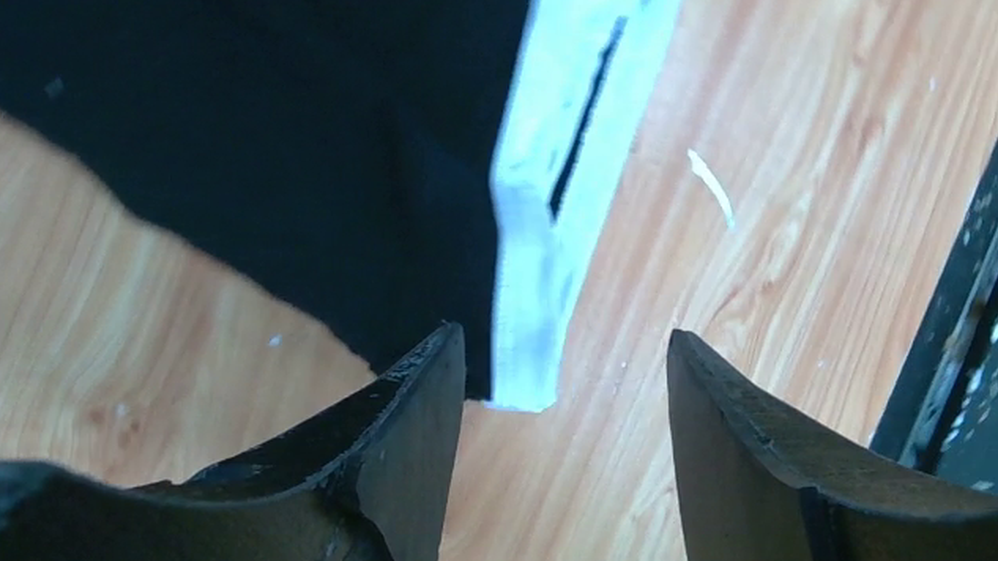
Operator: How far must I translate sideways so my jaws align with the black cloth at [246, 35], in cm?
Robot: About 9 cm left, I think.
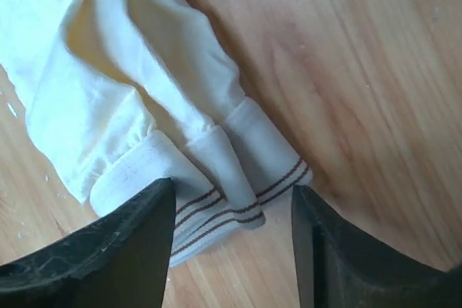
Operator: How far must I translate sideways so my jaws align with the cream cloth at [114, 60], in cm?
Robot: About 4 cm left, I think.
